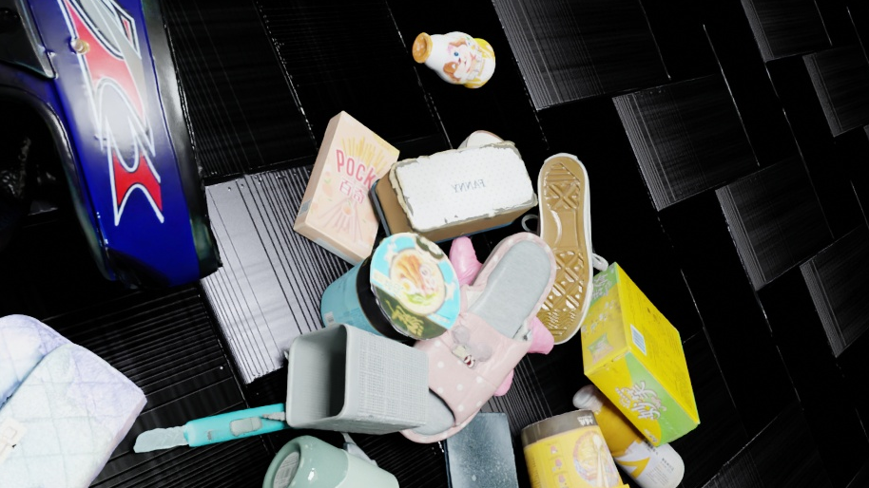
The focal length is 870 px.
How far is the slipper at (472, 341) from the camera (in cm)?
95.2
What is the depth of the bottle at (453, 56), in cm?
110.6
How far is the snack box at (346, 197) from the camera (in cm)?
96.3
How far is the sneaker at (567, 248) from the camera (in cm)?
112.3
